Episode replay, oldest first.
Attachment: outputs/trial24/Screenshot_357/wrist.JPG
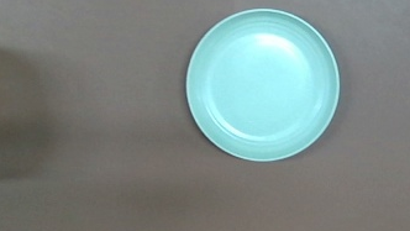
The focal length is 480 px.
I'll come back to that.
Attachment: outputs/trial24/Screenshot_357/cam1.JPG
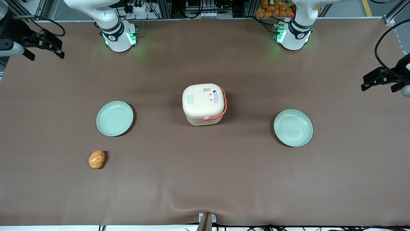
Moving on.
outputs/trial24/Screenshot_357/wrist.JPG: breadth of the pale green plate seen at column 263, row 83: 20.1 centimetres.
